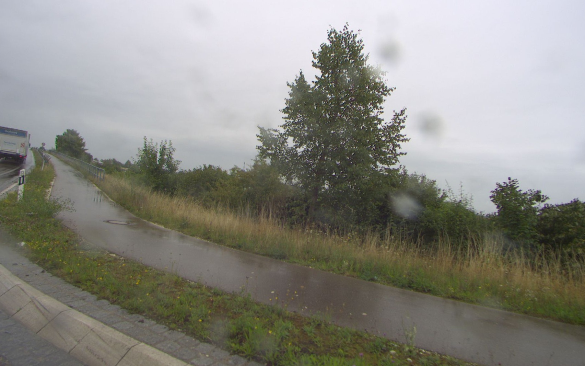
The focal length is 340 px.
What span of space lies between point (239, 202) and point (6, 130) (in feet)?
104

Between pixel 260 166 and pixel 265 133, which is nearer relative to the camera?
pixel 265 133

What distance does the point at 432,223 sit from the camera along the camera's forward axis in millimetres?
11525

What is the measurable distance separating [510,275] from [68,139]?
8906cm

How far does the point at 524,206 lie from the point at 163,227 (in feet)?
32.8

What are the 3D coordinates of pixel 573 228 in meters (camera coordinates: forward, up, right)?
(9.45, -1.19, 7.66)

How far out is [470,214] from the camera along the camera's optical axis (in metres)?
11.6

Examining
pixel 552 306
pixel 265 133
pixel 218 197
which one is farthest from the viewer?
pixel 218 197

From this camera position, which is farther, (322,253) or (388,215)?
(388,215)

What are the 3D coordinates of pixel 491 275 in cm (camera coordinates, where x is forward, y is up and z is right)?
(652, -169, 377)

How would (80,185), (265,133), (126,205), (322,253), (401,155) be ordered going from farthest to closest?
(80,185), (126,205), (265,133), (401,155), (322,253)

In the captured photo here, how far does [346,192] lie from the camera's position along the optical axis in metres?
9.42

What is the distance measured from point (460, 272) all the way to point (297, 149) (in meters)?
6.44

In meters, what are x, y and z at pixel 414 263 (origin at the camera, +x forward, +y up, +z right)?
(6.88, -1.56, 2.45)

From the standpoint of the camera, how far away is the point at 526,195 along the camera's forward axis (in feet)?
35.2

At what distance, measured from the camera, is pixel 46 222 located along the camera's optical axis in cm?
684

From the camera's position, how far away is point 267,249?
23.8 ft

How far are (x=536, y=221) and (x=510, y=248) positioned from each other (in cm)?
106

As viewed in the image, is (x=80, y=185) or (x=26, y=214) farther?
(x=80, y=185)

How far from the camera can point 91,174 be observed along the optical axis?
3068cm

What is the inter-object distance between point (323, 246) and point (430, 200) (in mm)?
6679

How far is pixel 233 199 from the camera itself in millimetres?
16154

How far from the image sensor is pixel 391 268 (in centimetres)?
656
